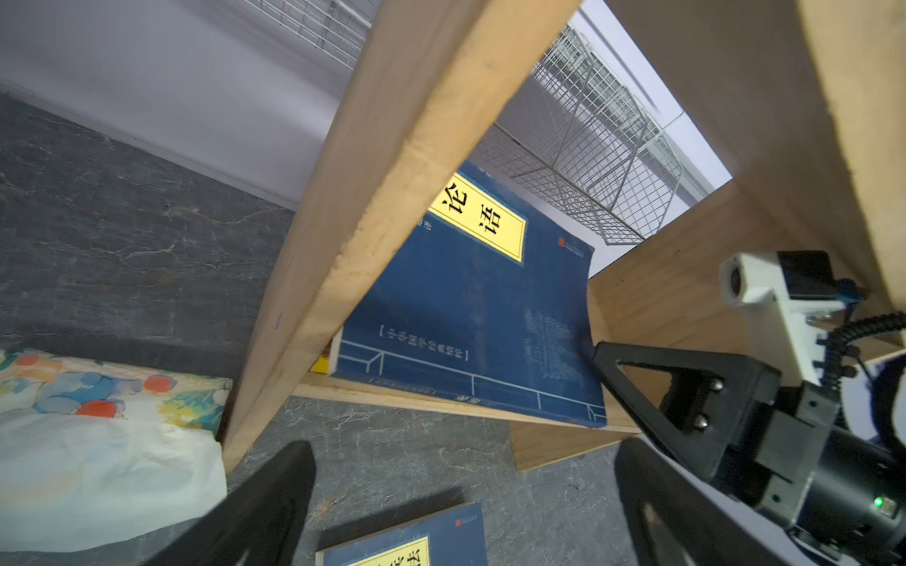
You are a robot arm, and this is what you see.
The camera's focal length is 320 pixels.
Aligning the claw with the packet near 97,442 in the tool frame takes 23.6 cm left and 9.6 cm down.
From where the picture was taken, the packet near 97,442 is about 20.9 cm away.
